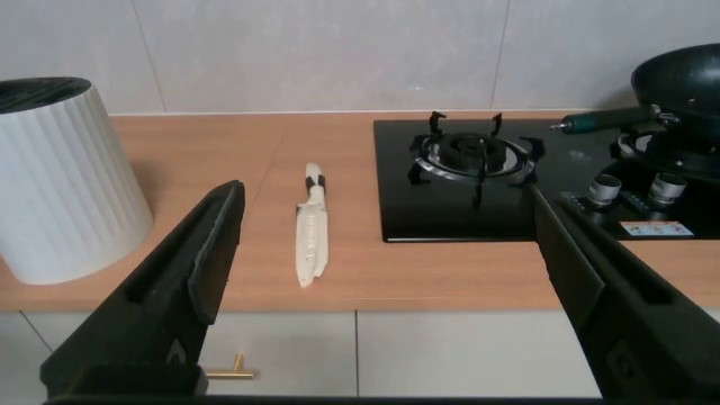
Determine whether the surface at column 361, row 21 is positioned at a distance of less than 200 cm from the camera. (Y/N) Y
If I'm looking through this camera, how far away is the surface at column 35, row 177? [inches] Roughly 14.0 in.
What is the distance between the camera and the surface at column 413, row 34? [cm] About 80.0 cm from the camera.
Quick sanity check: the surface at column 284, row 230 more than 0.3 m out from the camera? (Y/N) Y
